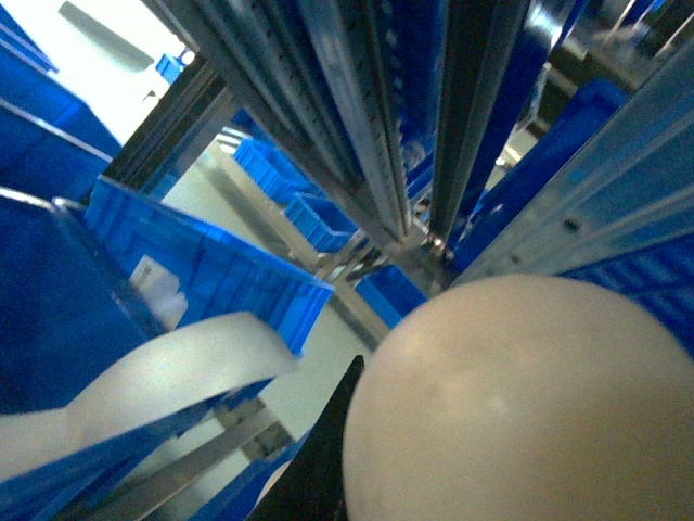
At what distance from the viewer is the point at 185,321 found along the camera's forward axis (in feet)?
2.024

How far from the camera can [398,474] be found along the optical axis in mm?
64

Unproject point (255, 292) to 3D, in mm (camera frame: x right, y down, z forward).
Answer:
(-150, 30, 637)

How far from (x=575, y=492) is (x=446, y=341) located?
0.027 metres

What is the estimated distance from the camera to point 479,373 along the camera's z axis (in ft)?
0.215

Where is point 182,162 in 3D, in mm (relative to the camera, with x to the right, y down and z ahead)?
(-333, -209, 821)

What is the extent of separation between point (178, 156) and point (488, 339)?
869 mm

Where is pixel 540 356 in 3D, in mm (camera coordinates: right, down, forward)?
(27, 13, 65)

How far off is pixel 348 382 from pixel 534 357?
0.042 m

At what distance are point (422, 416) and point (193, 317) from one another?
0.608 meters

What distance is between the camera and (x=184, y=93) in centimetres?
75.0

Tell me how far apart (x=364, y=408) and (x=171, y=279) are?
2.025ft

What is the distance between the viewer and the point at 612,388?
0.062 m

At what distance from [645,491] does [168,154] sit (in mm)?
902

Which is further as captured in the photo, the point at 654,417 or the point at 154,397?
the point at 154,397

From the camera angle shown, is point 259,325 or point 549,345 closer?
point 549,345

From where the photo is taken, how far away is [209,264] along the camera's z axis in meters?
0.621

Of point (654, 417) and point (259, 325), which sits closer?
point (654, 417)

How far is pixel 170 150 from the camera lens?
0.822 meters

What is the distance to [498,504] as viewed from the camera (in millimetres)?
58

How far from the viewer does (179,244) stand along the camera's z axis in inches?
25.32

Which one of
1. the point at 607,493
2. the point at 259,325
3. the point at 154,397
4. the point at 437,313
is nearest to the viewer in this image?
the point at 607,493

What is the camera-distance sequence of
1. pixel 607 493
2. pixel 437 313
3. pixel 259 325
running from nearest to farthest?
pixel 607 493
pixel 437 313
pixel 259 325
